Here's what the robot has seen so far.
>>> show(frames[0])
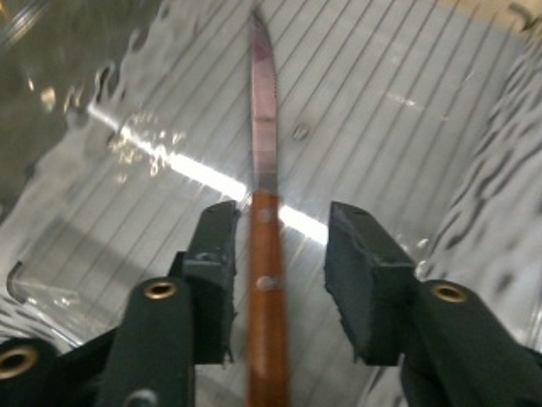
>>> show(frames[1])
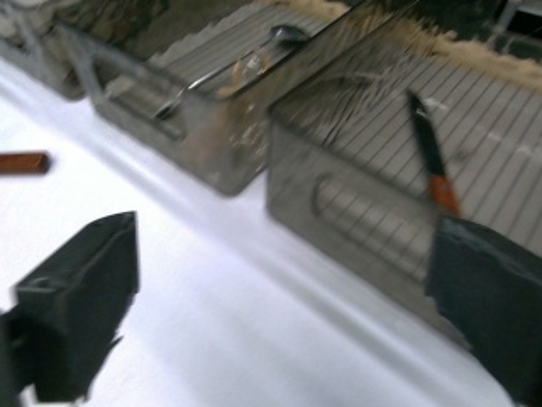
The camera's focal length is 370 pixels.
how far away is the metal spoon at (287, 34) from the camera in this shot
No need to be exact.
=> 34 centimetres.
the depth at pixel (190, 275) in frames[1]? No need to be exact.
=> 20 centimetres.
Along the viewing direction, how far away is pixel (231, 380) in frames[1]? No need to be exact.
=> 17 centimetres.
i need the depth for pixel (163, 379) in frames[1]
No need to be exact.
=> 17 centimetres.
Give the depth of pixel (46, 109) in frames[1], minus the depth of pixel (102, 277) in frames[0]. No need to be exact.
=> 14 centimetres.
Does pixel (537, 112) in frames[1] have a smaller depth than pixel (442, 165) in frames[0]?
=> No.
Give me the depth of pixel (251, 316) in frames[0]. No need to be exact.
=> 14 centimetres.
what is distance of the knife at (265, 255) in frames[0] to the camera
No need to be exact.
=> 15 centimetres.
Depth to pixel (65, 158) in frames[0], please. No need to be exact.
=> 15 centimetres.
